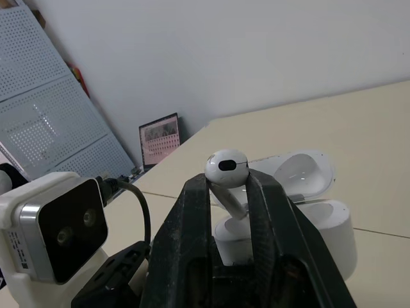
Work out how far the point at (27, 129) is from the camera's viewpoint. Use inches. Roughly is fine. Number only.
47
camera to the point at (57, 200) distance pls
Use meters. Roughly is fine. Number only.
0.12
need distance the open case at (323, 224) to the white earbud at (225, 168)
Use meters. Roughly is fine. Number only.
0.04
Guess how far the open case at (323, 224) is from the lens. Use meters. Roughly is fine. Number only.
0.09
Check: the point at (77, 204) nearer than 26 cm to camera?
yep
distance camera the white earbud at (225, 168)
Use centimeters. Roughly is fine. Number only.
9
